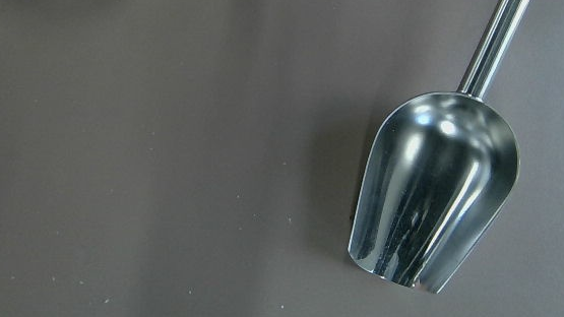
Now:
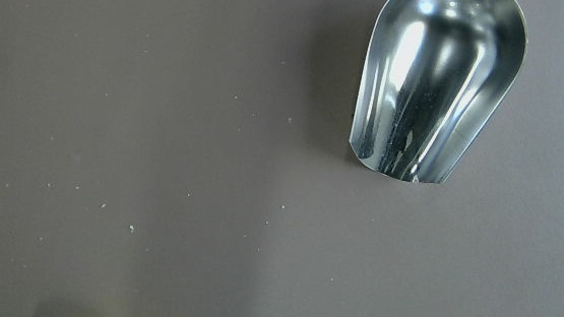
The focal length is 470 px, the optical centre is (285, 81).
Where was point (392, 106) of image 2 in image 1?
[390, 212]
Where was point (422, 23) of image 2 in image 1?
[420, 135]
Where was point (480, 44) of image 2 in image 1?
[475, 158]
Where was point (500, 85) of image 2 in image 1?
[493, 203]
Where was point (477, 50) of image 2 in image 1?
[473, 163]
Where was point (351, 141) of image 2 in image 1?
[350, 248]
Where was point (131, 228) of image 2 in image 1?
out of view
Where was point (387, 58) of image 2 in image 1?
[386, 168]
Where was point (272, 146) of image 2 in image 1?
[273, 246]
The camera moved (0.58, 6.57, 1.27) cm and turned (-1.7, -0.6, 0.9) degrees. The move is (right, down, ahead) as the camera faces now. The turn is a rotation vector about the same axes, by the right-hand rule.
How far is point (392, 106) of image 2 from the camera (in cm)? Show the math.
Same point in image 1: (390, 212)
Lens distortion: small
Corrected for the turn = (390, 212) rotated by (1.7, 0.6, -0.9) degrees = (396, 196)
Parallax in y = 196 - 106 = 90 px
Pixels from centre = 196 - 81 = 115 px
Depth = (focal length · move down - pixels from centre · move ahead) / parallax = (470 · 6.57 - 115 · 1.27) / 90 = (3087.9 - 146.05) / 90 = 2941.85 / 90 = 32.7 cm
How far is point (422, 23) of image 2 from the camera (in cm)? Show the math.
Same point in image 1: (420, 135)
Lens distortion: small
Corrected for the turn = (420, 135) rotated by (1.7, 0.6, -0.9) degrees = (426, 119)
Parallax in y = 119 - 23 = 96 px
Pixels from centre = 119 - 81 = 38 px
Depth = (focal length · move down - pixels from centre · move ahead) / parallax = (470 · 6.57 - 38 · 1.27) / 96 = (3087.9 - 48.26) / 96 = 3039.64 / 96 = 31.7 cm
